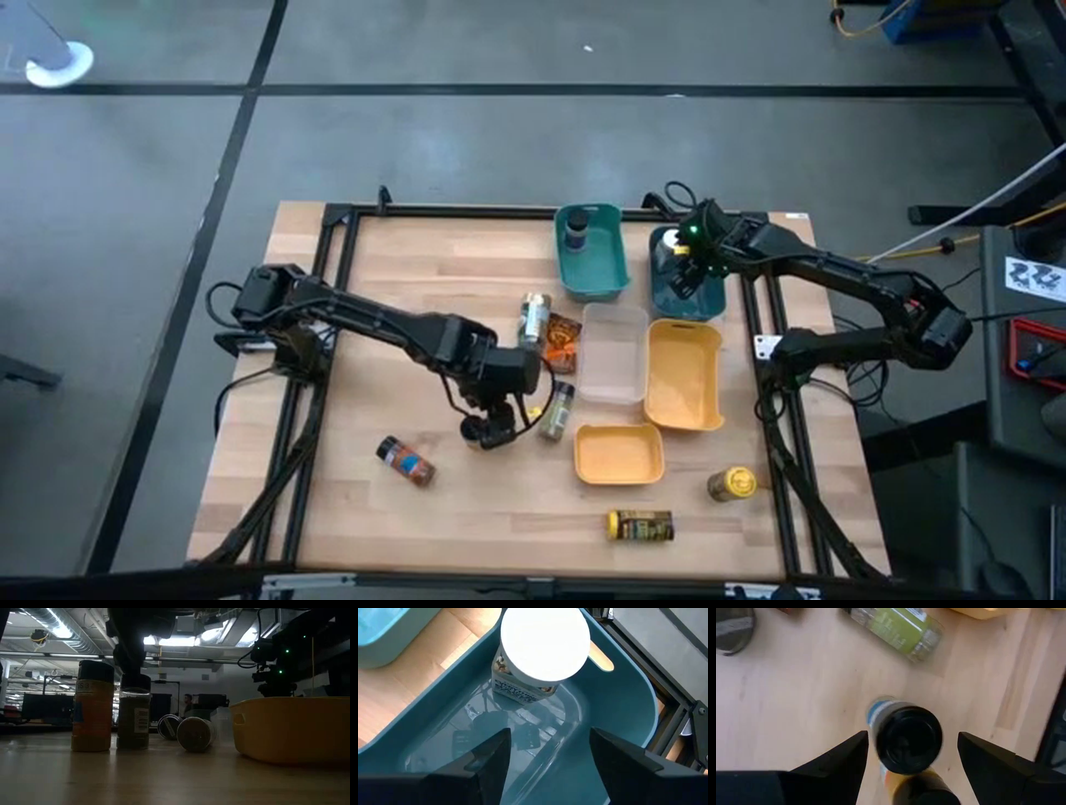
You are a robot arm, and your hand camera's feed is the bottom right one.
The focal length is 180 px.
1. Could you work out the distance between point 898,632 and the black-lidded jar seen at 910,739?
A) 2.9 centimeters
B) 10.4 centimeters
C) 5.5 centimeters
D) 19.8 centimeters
B) 10.4 centimeters
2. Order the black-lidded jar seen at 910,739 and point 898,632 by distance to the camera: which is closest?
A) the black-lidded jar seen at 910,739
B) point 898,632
A) the black-lidded jar seen at 910,739
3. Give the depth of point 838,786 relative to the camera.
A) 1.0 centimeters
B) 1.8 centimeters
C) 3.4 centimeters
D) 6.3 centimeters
D) 6.3 centimeters
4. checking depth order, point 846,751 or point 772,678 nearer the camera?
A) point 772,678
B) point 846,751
B) point 846,751
